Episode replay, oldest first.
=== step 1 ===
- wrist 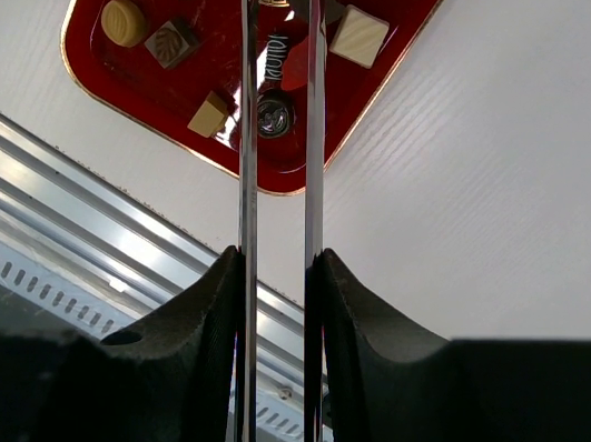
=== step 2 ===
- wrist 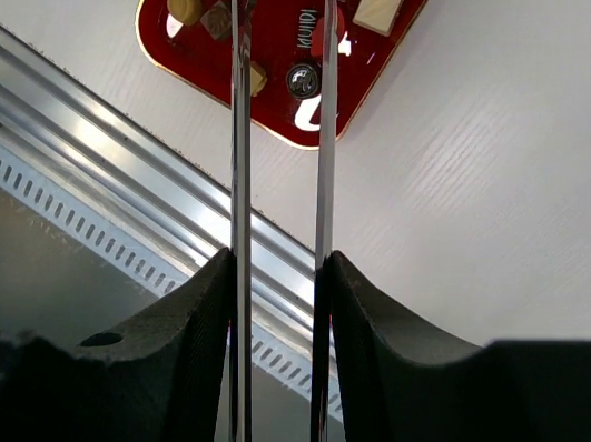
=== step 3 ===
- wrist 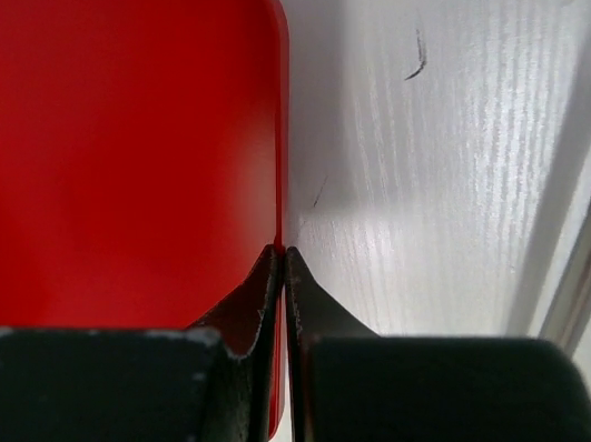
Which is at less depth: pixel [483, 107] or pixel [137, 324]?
Pixel [483, 107]
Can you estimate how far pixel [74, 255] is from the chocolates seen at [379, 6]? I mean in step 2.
13.3 inches
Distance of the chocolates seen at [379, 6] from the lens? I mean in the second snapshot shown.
10.6 inches
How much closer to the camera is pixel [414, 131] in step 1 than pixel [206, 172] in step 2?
3.2 inches
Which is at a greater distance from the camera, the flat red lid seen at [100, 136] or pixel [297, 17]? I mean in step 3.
The flat red lid seen at [100, 136]
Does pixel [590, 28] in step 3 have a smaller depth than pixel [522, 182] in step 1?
Yes
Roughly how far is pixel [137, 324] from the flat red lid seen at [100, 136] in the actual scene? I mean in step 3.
3.6 inches
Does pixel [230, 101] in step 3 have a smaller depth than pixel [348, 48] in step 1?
Yes
